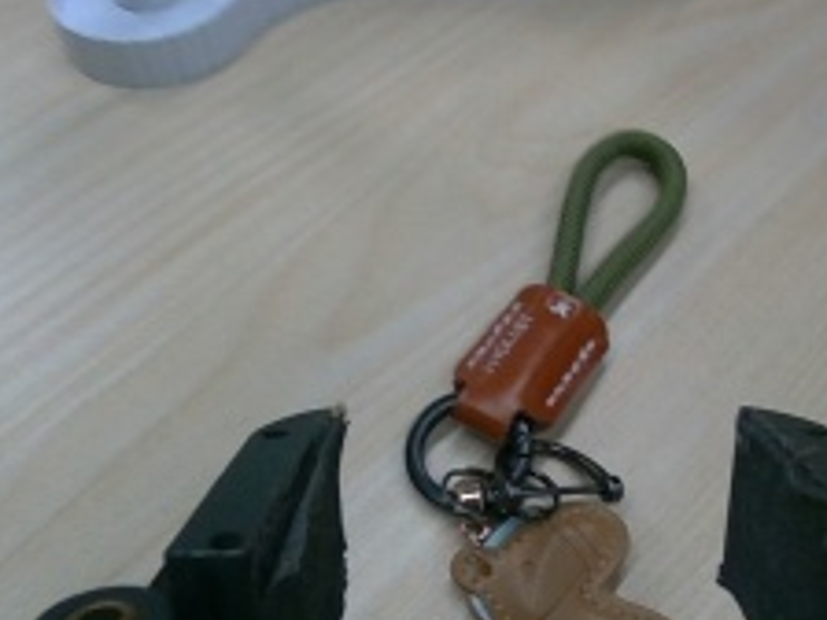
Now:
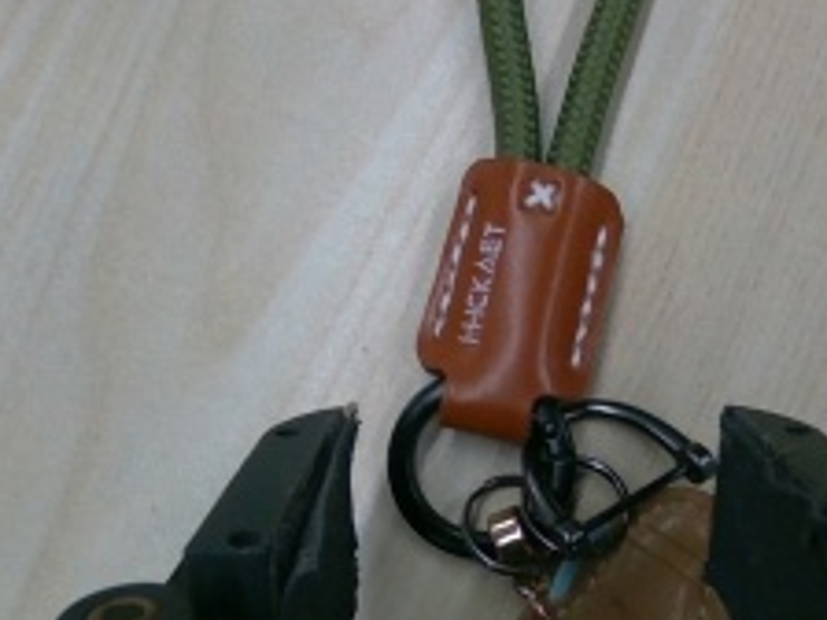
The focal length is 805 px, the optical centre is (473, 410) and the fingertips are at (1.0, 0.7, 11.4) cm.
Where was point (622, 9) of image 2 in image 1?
[641, 240]
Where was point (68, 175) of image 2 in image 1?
[281, 232]
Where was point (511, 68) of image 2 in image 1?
[568, 249]
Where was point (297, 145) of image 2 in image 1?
[426, 256]
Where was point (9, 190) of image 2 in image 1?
[241, 229]
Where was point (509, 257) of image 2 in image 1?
[530, 335]
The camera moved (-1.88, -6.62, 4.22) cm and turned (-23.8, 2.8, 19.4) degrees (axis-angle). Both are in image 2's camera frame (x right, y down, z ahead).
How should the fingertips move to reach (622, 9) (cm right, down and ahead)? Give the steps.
Match in image 1: (641, 240)
Lens distortion: small
Without the rotation = (641, 240) rotated by (23.8, -2.8, -19.4) degrees = (488, -213)
Disparity in y = -213 - 9 = -222 px
Pixels from centre = -213 - 410 = -623 px
Depth = (focal length × move down - pixels from centre × move ahead) / disparity = (805 × (-6.62) - (-623) × 4.22) / (-222) = (-5329.1 - (-2629.06)) / (-222) = -2700.04 / (-222) = 12.2 cm
Right of the camera = (x - centre x) × depth / focal length = (622 - 473) × 12.2 / 805 = 2.3 cm
Down from the camera = (y - centre y) × depth / focal length = (9 - 410) × 12.2 / 805 = -6.1 cm
Offset = (right, down, depth) - fingertips = (2.3, -6.1, 12.2) - (1.0, 0.7, 11.4) = (1.3, -6.8, 0.8) cm
Between the fingers? no
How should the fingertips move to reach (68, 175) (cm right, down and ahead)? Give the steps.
Match in image 1: (281, 232)
Lens distortion: small
Without the rotation = (281, 232) rotated by (23.8, -2.8, -19.4) degrees = (76, -73)
Disparity in y = -73 - 175 = -248 px
Pixels from centre = -73 - 410 = -483 px
Depth = (focal length × move down - pixels from centre × move ahead) / disparity = (805 × (-6.62) - (-483) × 4.22) / (-248) = (-5329.1 - (-2038.26)) / (-248) = -3290.84 / (-248) = 13.3 cm
Right of the camera = (x - centre x) × depth / focal length = (68 - 473) × 13.3 / 805 = -6.7 cm
Down from the camera = (y - centre y) × depth / focal length = (175 - 410) × 13.3 / 805 = -3.9 cm
Offset = (right, down, depth) - fingertips = (-6.7, -3.9, 13.3) - (1.0, 0.7, 11.4) = (-7.7, -4.6, 1.9) cm
Between the fingers? no
